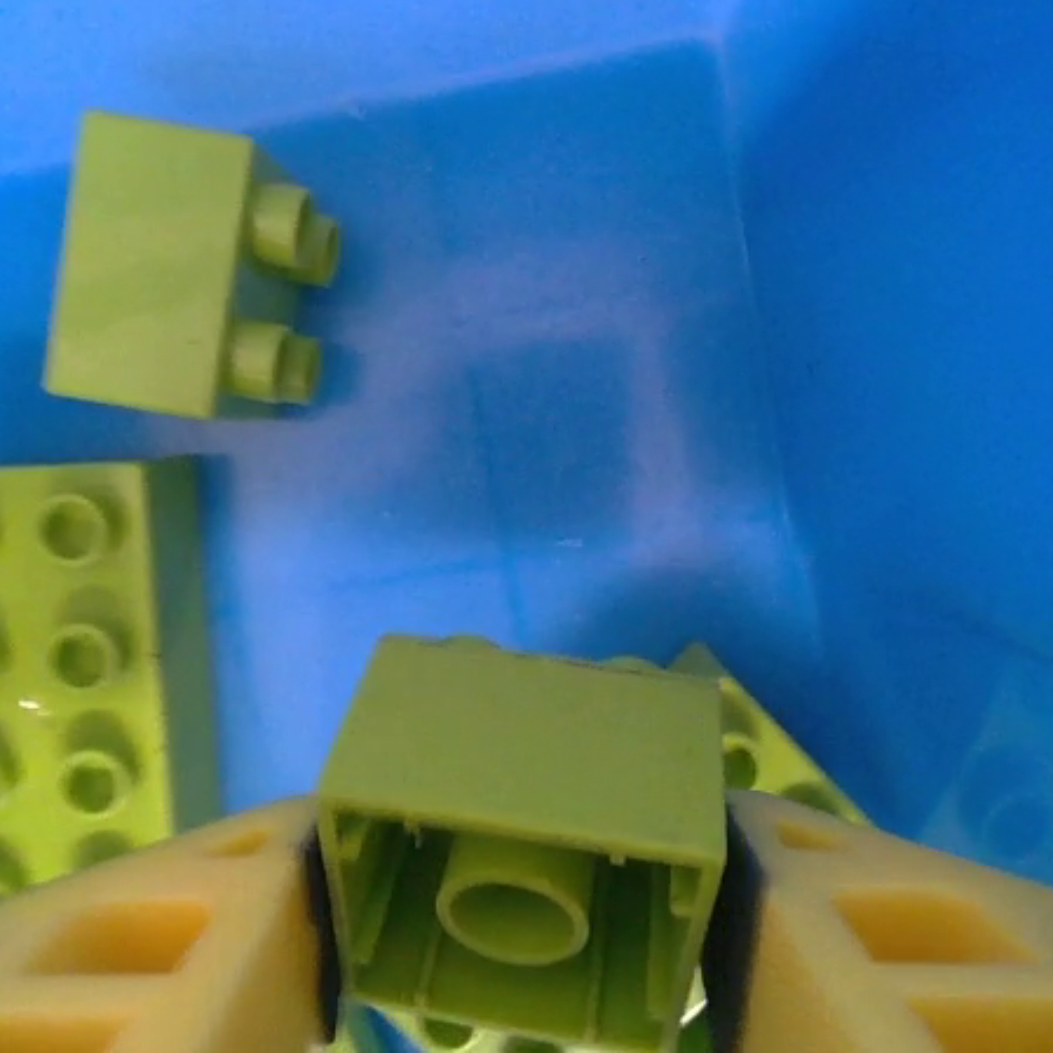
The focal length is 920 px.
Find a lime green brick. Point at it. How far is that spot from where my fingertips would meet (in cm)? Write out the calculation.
Where the fingertips would meet: pixel (519, 840), depth ≈ 9.3 cm
Lime green brick: pixel (521, 807), depth ≈ 7.3 cm
Forward = object depth - fingertip depth = 7.3 - 9.3 = -2.0 cm
Right of the fingertips ≈ 0.0 cm
Down from the fingertips ≈ -1.0 cm
Total distance = √(forward² + right² + down²) = √((-2.0)² + 0.0² + (-1.0)²) = 2.2 cm
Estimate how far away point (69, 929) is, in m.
0.066
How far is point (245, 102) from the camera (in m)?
0.124
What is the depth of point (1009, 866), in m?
0.096
